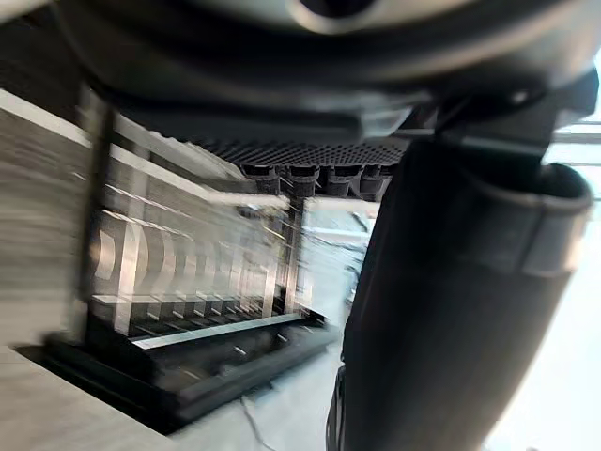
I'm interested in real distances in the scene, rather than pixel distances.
> Straight-line distance, point (345,115) to point (525,94)?
30mm.
> So how far away from us is point (436,58) in this picture?
43mm.
> In terms of distance to the camera, which is greater: point (345,115) or point (270,162)?
Point (270,162).
> distance camera point (350,29)
41mm.
> Let me know whether point (525,94) is farther from the camera than 100mm.
No.
> Is the camera more than 70mm away from point (542,80)?
No.
